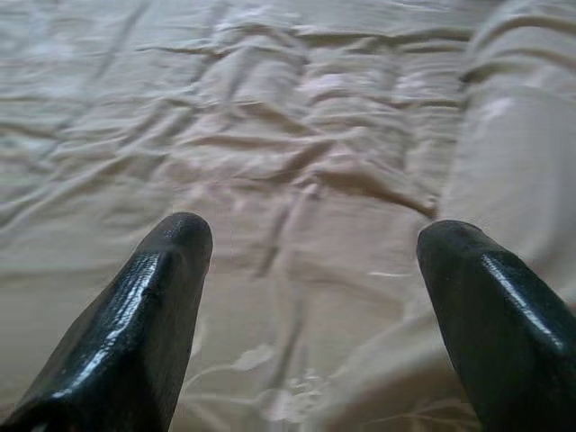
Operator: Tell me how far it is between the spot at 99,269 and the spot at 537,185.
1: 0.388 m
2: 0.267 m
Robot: 1
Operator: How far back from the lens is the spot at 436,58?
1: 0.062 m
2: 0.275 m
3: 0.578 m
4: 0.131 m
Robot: 3
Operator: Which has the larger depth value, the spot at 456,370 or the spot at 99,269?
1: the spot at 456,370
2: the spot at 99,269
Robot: 2
